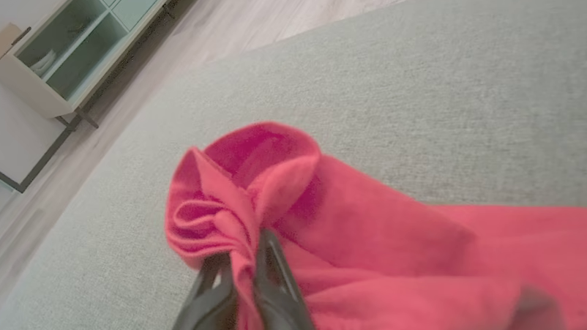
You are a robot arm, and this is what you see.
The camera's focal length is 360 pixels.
- what depth is point [34, 115] at
Measure in centimeters.
- 184.7 centimetres
- For this image, is point [319, 225] less than 6.7 centimetres away from the camera? Answer yes or no.
- No
- How do point [154, 329] and point [122, 236] compare, which is closer to the camera?
- Point [154, 329]
- Estimate the distance that separates point [121, 267] and point [154, 329]. Measure in centimeters.
- 8.7 centimetres
- Which is more close to camera, point [334, 115] or point [356, 241]?
- Point [356, 241]
- How far off is point [121, 267] from whoever took this picture, in centimeters?
- 28.6 centimetres
- What's the length of the vector from point [122, 236] to point [356, 241], in centimeters?
- 26.6 centimetres
